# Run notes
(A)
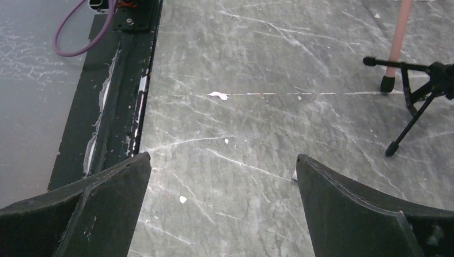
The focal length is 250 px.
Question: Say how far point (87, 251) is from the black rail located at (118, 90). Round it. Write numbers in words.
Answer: Thirty-eight centimetres

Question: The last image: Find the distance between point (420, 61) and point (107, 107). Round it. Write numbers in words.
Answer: Fifty-five centimetres

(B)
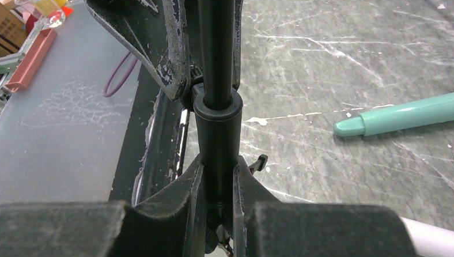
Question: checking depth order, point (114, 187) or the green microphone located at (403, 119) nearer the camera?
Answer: The green microphone located at (403, 119)

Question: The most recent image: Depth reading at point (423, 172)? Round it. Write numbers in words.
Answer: Thirty centimetres

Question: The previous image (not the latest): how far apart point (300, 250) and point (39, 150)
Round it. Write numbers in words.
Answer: Forty-one centimetres

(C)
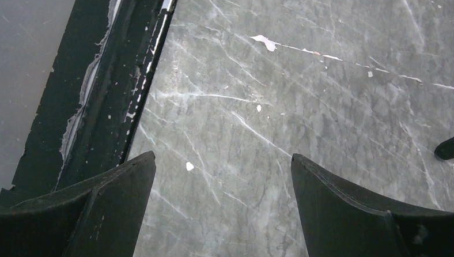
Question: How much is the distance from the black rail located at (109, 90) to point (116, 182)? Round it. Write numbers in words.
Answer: Twenty-three centimetres

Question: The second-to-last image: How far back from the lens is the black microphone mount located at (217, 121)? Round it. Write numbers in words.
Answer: Nine centimetres

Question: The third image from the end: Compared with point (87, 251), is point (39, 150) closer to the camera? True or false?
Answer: False

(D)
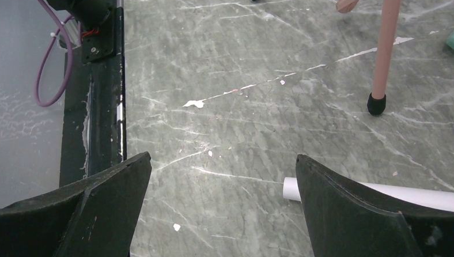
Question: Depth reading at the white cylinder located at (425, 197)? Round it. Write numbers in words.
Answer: Twenty-four centimetres

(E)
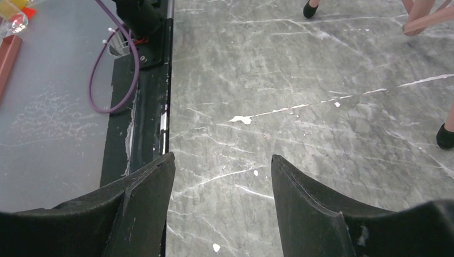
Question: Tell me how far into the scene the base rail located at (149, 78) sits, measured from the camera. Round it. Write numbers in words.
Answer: Forty-six centimetres

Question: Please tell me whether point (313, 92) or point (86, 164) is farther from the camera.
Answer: Point (86, 164)

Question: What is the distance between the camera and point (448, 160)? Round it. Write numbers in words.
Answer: Twenty-seven centimetres

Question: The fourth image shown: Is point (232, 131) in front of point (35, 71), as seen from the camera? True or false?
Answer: True

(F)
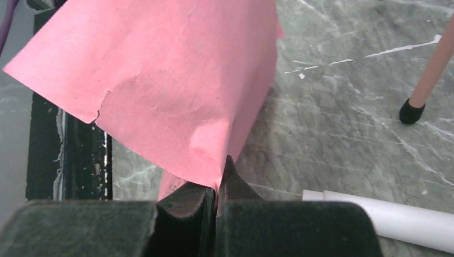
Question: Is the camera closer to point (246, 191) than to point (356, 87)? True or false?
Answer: True

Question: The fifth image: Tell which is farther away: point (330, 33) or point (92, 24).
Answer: Point (92, 24)

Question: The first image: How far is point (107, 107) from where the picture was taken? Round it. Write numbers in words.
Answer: Forty-one centimetres

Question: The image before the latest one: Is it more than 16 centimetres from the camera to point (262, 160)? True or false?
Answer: True

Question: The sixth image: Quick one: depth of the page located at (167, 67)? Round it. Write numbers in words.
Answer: Nine centimetres

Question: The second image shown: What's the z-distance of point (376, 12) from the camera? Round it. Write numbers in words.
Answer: Forty-four centimetres

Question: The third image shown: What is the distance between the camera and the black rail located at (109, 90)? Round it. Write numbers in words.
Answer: Thirty centimetres

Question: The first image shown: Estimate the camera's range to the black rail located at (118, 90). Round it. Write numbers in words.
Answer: Forty-three centimetres

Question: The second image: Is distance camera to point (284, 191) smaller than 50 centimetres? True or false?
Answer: True

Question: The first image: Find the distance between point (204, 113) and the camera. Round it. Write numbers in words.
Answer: Forty-one centimetres

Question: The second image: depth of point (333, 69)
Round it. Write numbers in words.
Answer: Forty-one centimetres

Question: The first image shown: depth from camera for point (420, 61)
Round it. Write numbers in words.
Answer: Forty-four centimetres

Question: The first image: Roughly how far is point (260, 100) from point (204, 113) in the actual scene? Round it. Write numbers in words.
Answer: Ten centimetres

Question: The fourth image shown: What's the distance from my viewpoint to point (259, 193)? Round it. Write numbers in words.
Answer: Thirty-one centimetres

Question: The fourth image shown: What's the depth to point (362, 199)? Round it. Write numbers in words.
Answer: Eight centimetres

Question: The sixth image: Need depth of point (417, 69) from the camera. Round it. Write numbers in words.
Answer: Twenty-eight centimetres

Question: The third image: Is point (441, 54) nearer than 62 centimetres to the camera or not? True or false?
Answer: True

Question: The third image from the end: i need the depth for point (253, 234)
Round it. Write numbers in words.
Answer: Thirty centimetres

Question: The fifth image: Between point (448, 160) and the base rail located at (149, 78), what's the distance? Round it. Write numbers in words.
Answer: Forty-five centimetres

